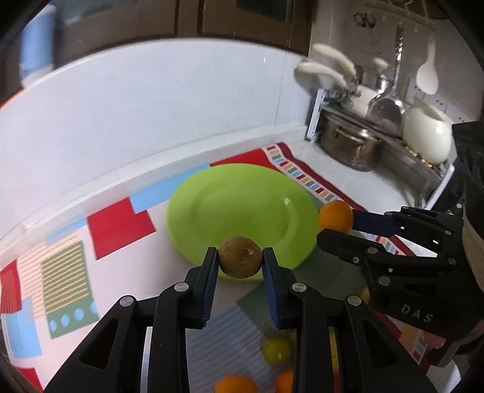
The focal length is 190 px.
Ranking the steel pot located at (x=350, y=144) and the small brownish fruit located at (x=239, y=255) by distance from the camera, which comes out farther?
the steel pot
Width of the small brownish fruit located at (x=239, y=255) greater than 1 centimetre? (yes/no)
yes
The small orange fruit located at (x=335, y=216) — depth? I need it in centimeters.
~12.9 centimetres
